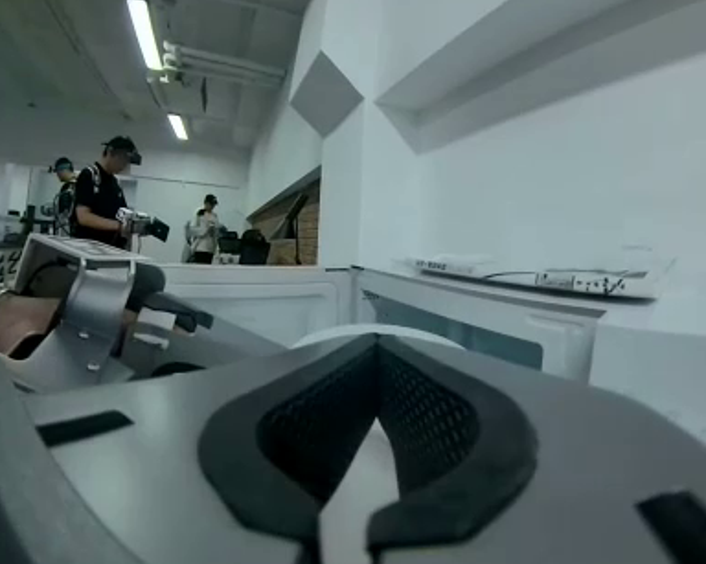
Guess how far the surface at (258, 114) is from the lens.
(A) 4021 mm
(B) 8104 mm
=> (A) 4021 mm
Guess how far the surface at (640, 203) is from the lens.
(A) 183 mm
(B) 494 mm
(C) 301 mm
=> (C) 301 mm
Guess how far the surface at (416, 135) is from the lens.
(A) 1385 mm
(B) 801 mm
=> (B) 801 mm
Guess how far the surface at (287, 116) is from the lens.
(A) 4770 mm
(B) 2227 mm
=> (B) 2227 mm
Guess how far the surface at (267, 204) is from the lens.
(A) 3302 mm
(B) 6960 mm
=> (A) 3302 mm
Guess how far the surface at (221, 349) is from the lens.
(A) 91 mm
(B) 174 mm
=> (B) 174 mm
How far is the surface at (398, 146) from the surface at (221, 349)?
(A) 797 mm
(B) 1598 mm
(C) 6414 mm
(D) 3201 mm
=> (A) 797 mm
